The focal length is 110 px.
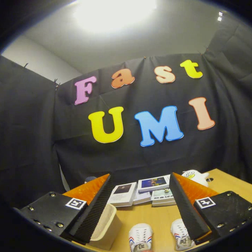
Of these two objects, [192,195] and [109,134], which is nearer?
[192,195]

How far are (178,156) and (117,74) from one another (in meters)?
1.079

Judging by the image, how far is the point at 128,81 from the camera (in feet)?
3.449

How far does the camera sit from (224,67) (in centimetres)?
62.3

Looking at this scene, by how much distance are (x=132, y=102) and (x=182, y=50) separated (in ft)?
6.684

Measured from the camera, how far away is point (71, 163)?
1039mm

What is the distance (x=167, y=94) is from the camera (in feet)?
3.061

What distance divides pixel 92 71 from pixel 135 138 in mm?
1030

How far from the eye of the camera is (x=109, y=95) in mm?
1075

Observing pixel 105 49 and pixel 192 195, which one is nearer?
pixel 192 195

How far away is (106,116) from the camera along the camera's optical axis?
1.041m

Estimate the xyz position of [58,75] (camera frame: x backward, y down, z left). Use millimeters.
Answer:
(-1609, -1034, 1244)

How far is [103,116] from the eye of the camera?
104.7cm

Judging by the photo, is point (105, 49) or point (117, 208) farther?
point (105, 49)

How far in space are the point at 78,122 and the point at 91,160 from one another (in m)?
0.453

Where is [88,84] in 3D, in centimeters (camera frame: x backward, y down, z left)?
(-115.7, -52.9, 42.2)

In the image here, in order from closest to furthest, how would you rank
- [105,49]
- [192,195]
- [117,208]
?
1. [192,195]
2. [117,208]
3. [105,49]

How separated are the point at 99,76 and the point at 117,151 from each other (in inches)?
36.52

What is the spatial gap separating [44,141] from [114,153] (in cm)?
73.0

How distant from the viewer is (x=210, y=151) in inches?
29.57

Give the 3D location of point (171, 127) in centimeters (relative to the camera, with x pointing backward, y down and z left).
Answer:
(-88.4, 1.3, -36.7)

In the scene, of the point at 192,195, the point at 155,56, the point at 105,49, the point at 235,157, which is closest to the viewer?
the point at 192,195

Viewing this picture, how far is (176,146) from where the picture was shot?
855mm
